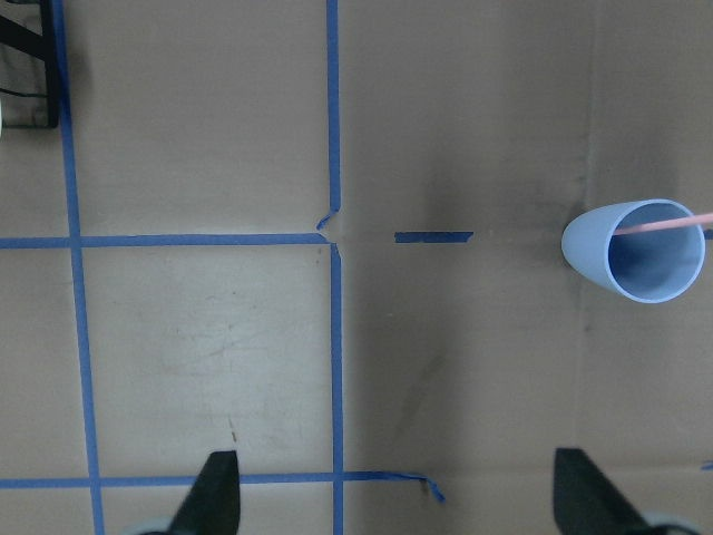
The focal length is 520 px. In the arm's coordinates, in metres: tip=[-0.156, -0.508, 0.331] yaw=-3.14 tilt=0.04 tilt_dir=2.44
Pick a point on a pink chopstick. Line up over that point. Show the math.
Pink chopstick: at (684, 220)
Going straight down, the gripper lands at: (361, 284)
Offset right in the picture ≈ 0.238 m
Offset up in the picture ≈ 0.062 m
Picture right, in the arm's axes = (cos(yaw), sin(yaw)) = (cos(-3.14), sin(-3.14)) = (-1.000, -0.002)
Picture up, in the arm's axes = (-sin(yaw), cos(yaw)) = (0.002, -1.000)
Move = offset right · picture right + offset up · picture up = 0.238 · (-1.000, -0.002) + 0.062 · (0.002, -1.000) = (-0.238, -0.062) m
Goal = tip + move = (-0.156, -0.508) + (-0.238, -0.062) = (-0.394, -0.570) m
Distance to move = √((-0.238)² + (-0.062)²) = 0.246 m
Lined up to begin with (within 0.02 m)? 0.246 ≥ 0.02, so no
